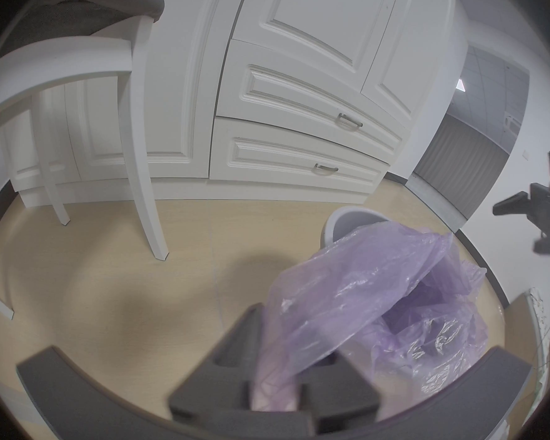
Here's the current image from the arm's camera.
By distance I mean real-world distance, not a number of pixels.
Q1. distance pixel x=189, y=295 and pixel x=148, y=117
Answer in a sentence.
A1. Measured in 3D, the distance from pixel x=189, y=295 to pixel x=148, y=117 is 41.1 cm.

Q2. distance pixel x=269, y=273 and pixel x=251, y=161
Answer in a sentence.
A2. Measured in 3D, the distance from pixel x=269, y=273 to pixel x=251, y=161 is 32.1 cm.

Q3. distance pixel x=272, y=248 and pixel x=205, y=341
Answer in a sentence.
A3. Measured in 3D, the distance from pixel x=272, y=248 to pixel x=205, y=341 is 27.7 cm.

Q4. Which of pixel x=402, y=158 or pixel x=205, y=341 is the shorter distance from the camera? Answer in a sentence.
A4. The nearer to the camera, of pixel x=402, y=158 and pixel x=205, y=341, is pixel x=205, y=341.

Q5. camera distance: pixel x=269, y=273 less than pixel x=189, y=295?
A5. No

